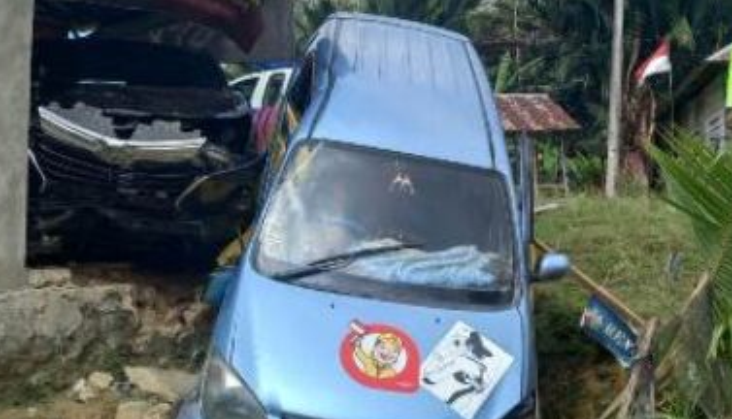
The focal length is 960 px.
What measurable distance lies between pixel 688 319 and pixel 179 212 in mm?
3893

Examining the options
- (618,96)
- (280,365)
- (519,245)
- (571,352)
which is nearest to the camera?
(280,365)

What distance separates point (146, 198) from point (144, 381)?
1471mm

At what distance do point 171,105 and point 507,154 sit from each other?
3.09 m

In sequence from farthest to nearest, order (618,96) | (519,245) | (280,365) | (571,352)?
(618,96), (571,352), (519,245), (280,365)

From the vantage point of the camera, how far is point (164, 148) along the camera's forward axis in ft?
23.6

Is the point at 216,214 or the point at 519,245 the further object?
the point at 216,214

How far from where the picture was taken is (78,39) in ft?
28.3

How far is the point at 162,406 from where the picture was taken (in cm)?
598

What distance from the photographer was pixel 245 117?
8.22 meters

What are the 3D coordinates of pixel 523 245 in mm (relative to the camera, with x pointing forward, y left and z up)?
(5449, -905, -207)

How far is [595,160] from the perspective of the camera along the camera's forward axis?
23.9m

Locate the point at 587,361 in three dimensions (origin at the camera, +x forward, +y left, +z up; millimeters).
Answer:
(6284, -1475, -1019)

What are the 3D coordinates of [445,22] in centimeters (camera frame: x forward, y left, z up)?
(2755, -231, 542)

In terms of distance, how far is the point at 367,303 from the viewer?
4862 millimetres

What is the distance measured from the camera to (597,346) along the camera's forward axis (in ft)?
20.8

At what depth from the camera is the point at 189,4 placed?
9.76 metres

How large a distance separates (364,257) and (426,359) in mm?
796

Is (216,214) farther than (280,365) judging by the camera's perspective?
Yes

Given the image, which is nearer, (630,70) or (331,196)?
(331,196)

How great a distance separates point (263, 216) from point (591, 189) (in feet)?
58.4

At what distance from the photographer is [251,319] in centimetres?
476

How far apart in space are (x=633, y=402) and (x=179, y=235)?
12.3 feet
